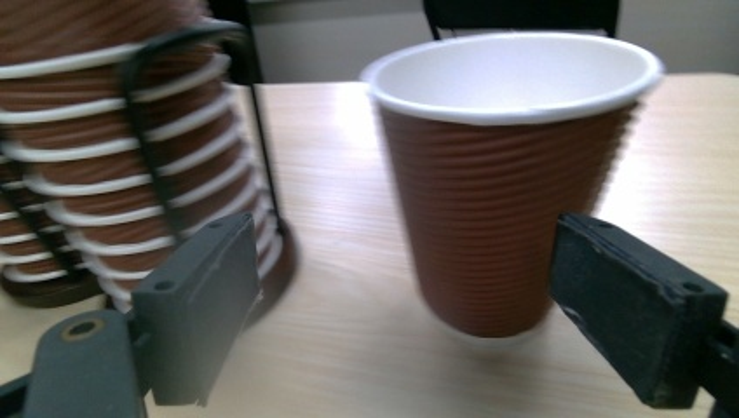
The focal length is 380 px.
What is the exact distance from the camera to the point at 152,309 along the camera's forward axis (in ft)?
0.207

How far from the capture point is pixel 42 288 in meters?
0.215

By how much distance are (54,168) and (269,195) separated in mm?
95

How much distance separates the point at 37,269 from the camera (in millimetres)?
212

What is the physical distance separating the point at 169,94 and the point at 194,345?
105 millimetres

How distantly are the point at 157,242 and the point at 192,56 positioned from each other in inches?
2.93

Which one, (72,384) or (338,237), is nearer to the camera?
(72,384)

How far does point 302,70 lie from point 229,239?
5.905 feet

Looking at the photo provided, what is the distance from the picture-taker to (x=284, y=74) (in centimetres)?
178.5

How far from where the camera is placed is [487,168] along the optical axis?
0.113 metres

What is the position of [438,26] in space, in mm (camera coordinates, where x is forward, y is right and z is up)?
(1009, 186, 486)

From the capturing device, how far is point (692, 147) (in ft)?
0.888

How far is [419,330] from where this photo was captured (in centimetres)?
17.3

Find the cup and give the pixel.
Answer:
[515,175]

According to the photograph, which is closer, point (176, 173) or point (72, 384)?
point (72, 384)

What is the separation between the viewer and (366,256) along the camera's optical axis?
0.219m

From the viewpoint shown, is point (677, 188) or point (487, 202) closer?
point (487, 202)

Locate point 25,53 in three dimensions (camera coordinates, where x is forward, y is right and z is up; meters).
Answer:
(0.113, -0.103, 0.047)
